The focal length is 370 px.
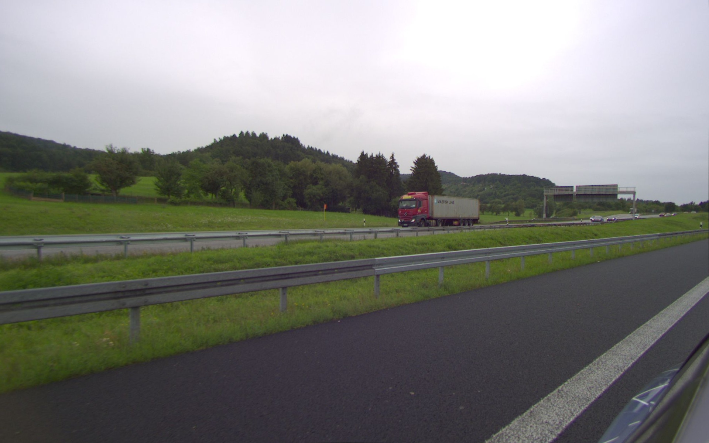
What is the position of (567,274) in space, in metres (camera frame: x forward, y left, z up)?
(10.01, -5.93, -1.49)

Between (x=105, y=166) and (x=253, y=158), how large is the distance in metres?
31.2

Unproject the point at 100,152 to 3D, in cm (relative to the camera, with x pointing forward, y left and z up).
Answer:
(4782, 3253, 814)

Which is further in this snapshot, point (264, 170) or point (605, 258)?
point (264, 170)

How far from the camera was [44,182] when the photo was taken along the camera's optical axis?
1584 inches

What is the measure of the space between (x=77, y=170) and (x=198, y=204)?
52.3ft

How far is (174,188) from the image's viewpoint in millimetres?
54673

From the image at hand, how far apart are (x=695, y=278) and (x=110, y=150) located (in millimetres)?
56399

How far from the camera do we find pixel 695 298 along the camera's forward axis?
6942 millimetres

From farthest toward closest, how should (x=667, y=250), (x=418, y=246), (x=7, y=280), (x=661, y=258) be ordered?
1. (x=667, y=250)
2. (x=661, y=258)
3. (x=418, y=246)
4. (x=7, y=280)

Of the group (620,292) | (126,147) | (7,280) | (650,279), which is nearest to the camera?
(7,280)

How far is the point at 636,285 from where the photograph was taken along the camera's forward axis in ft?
27.6

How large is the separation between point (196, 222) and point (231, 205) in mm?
30931

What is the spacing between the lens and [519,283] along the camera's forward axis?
8510 millimetres

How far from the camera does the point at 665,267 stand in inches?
453

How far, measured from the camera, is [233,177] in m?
62.6

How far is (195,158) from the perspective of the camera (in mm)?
62166

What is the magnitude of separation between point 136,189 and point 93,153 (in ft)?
45.6

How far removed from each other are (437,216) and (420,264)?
3547cm

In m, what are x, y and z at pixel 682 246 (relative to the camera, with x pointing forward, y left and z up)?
(20.12, -18.25, -1.56)

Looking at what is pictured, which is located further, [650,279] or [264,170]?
[264,170]

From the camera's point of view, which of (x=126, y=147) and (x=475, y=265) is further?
(x=126, y=147)

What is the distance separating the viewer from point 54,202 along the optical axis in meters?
35.8
